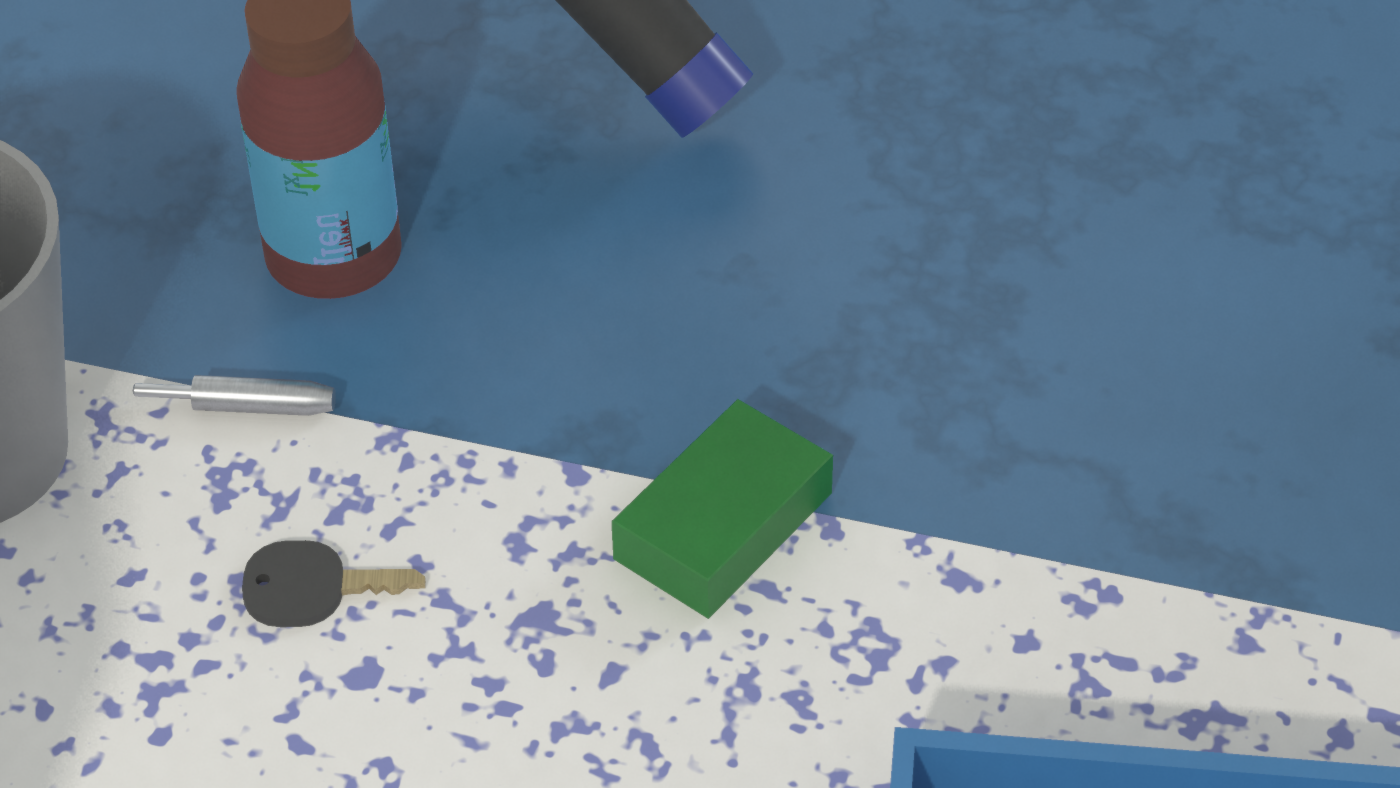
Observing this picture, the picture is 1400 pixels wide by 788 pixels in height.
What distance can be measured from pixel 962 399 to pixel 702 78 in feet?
0.43

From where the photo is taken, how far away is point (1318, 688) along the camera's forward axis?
32.46 inches

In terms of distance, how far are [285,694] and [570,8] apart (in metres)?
0.24

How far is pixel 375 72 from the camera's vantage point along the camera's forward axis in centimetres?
88.4

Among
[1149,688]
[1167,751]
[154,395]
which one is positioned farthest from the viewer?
[154,395]

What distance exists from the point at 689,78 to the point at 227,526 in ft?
0.66

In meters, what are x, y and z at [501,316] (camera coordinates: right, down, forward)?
(-0.060, -0.023, 0.918)

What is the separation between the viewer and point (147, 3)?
1.01m

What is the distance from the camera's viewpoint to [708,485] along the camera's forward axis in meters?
0.85

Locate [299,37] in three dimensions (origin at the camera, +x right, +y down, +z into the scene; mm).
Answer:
(-112, -100, 855)

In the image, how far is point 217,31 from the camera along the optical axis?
1003 mm

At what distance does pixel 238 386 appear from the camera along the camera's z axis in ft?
2.91

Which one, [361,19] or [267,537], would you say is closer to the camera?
[267,537]

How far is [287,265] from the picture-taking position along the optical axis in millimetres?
917

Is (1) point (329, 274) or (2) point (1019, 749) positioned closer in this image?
(2) point (1019, 749)

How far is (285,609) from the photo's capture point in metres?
0.84

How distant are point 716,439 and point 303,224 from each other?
0.14 metres
